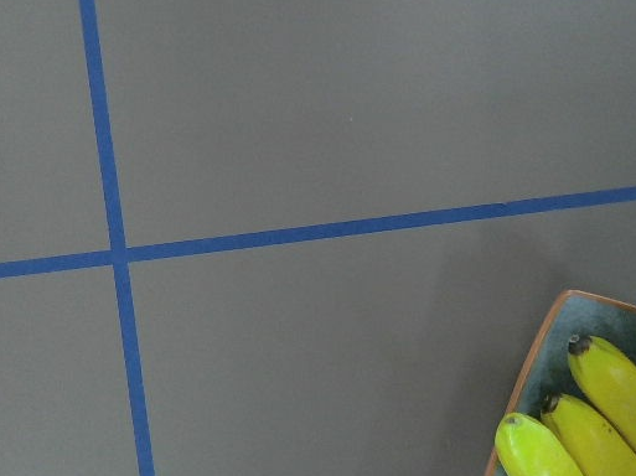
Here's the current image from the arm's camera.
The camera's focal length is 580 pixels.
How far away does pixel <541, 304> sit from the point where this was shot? I'd estimate 415 millimeters.
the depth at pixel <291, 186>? Pixel <291, 186> sits about 399 millimeters away.
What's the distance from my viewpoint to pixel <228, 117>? That's 394 millimeters.
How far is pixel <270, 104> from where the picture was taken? 397 millimeters or so.
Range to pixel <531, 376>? Depth: 356 millimeters.
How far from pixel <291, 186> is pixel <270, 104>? I get 58 millimeters.
